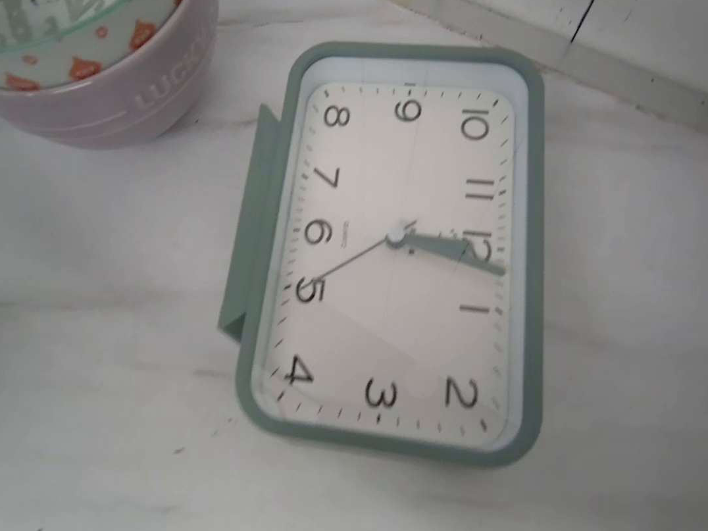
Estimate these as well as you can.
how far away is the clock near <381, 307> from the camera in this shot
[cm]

15.9 cm

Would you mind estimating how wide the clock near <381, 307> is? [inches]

4.3 in

